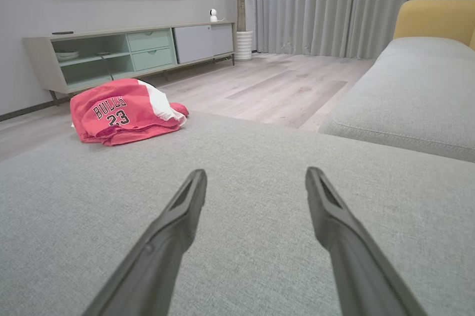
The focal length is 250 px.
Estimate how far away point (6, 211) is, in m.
0.292
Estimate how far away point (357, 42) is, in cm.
332.3
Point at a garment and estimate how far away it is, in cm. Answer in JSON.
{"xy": [122, 110], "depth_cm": 46.5}
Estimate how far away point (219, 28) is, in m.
2.756
